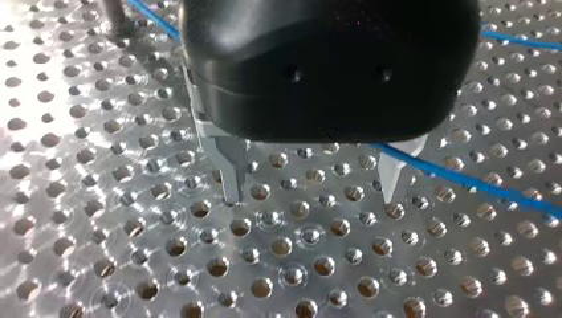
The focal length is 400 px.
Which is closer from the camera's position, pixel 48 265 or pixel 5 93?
pixel 48 265

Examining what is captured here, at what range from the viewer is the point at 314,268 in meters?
0.173

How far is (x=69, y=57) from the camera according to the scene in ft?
0.722

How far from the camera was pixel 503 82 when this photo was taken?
24.1 cm

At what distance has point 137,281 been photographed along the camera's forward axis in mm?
163

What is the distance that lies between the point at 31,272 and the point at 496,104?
246 millimetres

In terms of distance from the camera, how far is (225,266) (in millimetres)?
171

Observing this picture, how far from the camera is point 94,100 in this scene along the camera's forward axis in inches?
8.17

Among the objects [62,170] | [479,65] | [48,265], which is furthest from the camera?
[479,65]

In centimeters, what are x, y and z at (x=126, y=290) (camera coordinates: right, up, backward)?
(-6.3, -4.7, -16.1)

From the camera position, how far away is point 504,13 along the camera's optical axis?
10.86 inches

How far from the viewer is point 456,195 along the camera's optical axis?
0.197 metres

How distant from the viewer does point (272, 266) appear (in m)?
0.171

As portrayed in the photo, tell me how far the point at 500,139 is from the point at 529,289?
0.266 feet

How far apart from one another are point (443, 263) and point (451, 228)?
18mm

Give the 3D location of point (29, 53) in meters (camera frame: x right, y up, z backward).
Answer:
(-0.139, 0.064, -0.219)

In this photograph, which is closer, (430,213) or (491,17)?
(430,213)

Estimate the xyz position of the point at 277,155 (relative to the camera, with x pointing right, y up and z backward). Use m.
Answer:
(-0.004, 0.008, -0.201)

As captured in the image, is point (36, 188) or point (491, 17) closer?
point (36, 188)

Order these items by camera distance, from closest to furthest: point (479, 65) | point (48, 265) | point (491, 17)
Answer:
point (48, 265) → point (479, 65) → point (491, 17)

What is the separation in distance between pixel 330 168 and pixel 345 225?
30mm

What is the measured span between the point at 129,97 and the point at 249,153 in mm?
71
